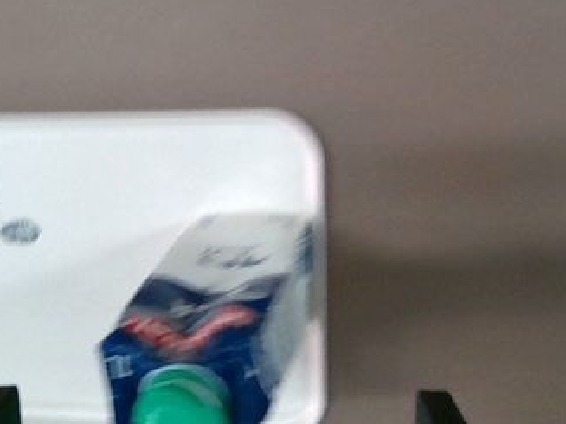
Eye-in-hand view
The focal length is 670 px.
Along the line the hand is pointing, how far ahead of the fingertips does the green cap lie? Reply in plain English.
About 5.9 cm along the axis.

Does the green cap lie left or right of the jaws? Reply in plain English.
Going by the photo, left.

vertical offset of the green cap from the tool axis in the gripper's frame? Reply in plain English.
3.3 cm down relative to the gripper axis.

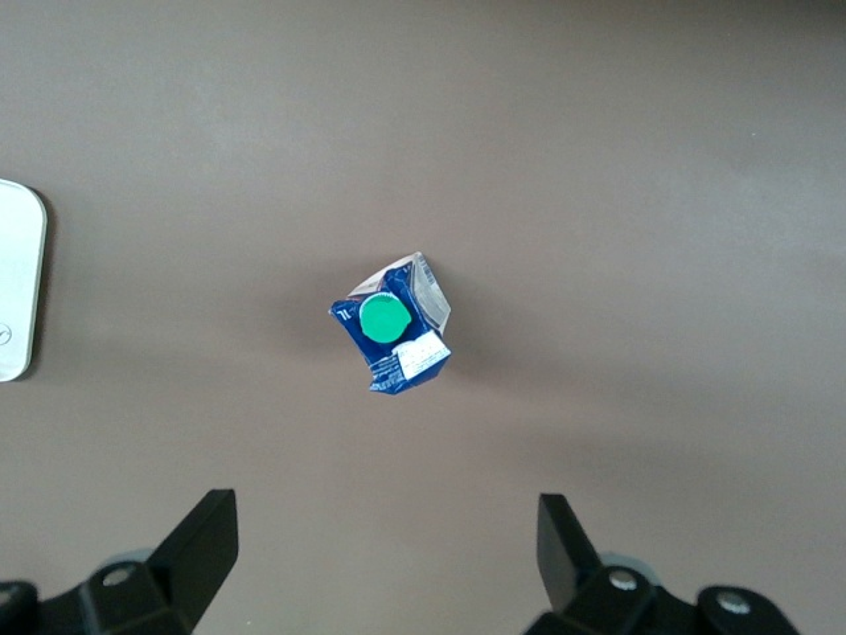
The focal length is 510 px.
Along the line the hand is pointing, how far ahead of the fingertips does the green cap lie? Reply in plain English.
About 18.6 cm along the axis.

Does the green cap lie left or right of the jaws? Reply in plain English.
Going by the photo, left.

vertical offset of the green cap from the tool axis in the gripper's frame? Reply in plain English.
4.2 cm up relative to the gripper axis.

